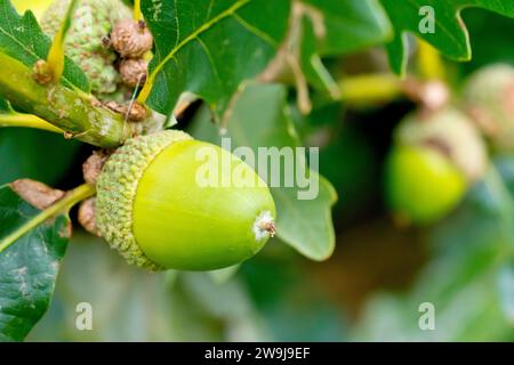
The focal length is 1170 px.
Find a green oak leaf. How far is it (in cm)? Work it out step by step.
Location: (279, 132)
Opposite edges: (242, 91), (327, 256)
Size in pixels = sqrt((327 - 242)**2 + (256 - 91)**2) = 186 px
Physical size ~ 3.1 cm
Depth = focal length * physical size / size in pixels = 1170 * 3.1 / 186 = 19.5 cm
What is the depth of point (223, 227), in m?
0.161
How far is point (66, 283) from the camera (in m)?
0.234
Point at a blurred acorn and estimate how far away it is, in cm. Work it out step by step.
Location: (433, 165)
Opposite edges: (401, 221), (462, 113)
Size in pixels = sqrt((462 - 401)**2 + (221 - 113)**2) = 124 px
Physical size ~ 2.7 cm
Depth = focal length * physical size / size in pixels = 1170 * 2.7 / 124 = 25.5 cm
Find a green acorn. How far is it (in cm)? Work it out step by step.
Location: (181, 204)
Opposite edges: (98, 186), (272, 227)
Size in pixels = sqrt((272 - 98)**2 + (227 - 186)**2) = 179 px
Physical size ~ 2.5 cm
Depth = focal length * physical size / size in pixels = 1170 * 2.5 / 179 = 16.3 cm
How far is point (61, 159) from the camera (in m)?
0.211
